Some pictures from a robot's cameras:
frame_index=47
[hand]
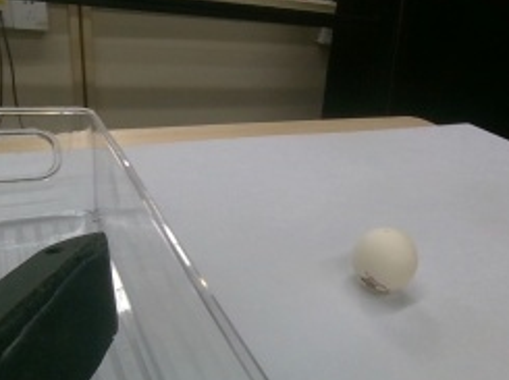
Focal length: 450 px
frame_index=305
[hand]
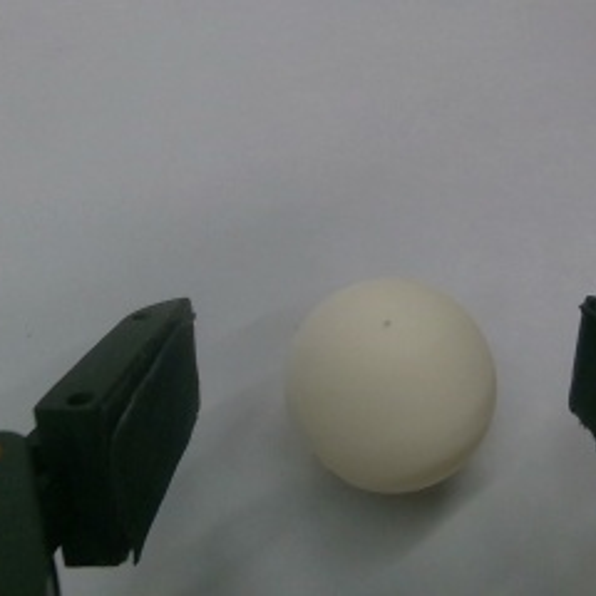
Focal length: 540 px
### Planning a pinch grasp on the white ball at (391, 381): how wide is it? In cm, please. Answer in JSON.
{"value_cm": 3.5}

